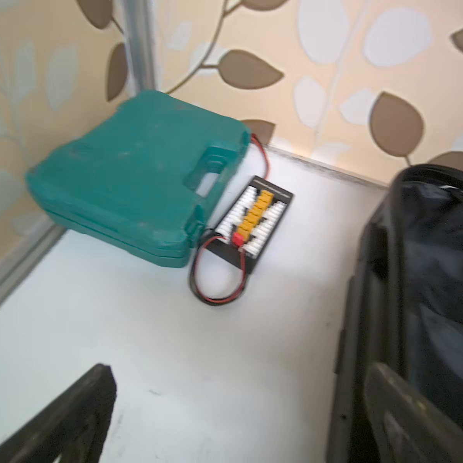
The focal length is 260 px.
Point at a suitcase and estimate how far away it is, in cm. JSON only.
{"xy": [114, 185], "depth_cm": 27.7}
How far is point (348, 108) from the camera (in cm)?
41.9
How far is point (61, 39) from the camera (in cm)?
30.1
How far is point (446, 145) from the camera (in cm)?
41.5
